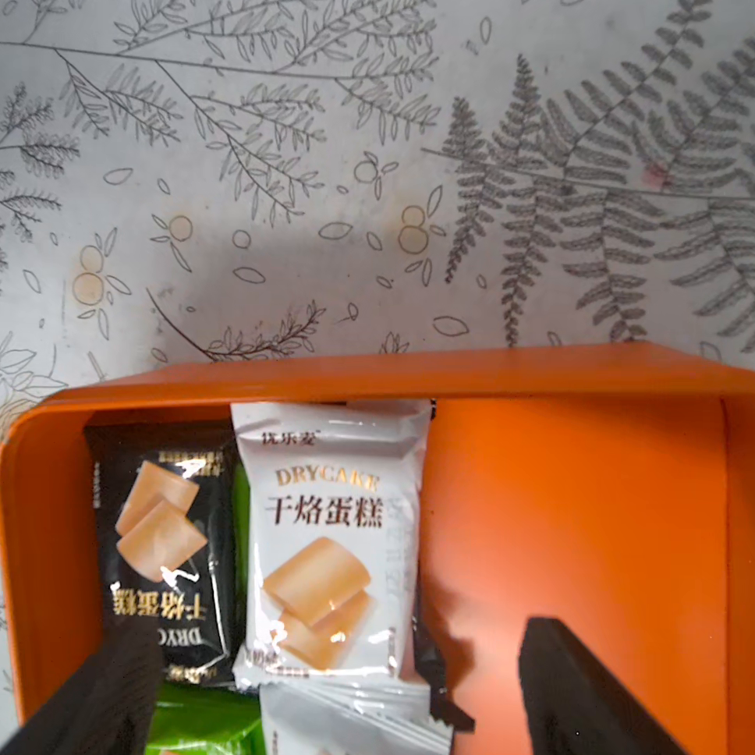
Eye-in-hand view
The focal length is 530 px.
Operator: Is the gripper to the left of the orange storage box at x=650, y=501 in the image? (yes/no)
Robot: Yes.
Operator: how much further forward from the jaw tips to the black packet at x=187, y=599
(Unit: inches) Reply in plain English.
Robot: The forward distance from the fingertips along the approach axis to the black packet at x=187, y=599 is 1.6 in.
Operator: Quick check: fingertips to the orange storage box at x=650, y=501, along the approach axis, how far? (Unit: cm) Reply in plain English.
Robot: Depth-wise, along the approach, the orange storage box at x=650, y=501 lies in front of the fingers by 5.1 cm.
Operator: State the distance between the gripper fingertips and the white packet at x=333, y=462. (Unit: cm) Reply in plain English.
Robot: The gap between the jaw tips and the white packet at x=333, y=462 is about 4.8 cm.
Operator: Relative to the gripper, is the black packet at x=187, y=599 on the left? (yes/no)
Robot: Yes.
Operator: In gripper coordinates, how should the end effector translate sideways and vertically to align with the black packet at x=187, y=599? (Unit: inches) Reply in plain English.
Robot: To center the black packet at x=187, y=599 on the tool axis, the gripper moves 1.7 in to the left and 1.6 in down.
